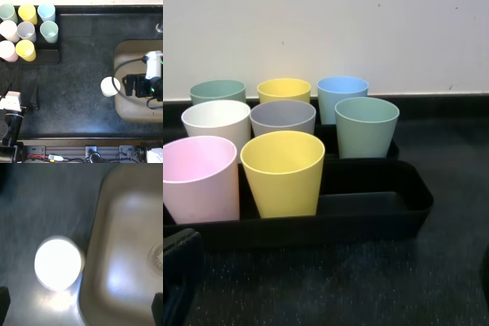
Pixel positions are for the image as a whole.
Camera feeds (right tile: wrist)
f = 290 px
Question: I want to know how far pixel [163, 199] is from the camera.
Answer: roughly 9.6 inches

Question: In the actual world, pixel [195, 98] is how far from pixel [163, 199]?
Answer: roughly 7.4 inches

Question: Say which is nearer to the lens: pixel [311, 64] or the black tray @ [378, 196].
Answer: the black tray @ [378, 196]

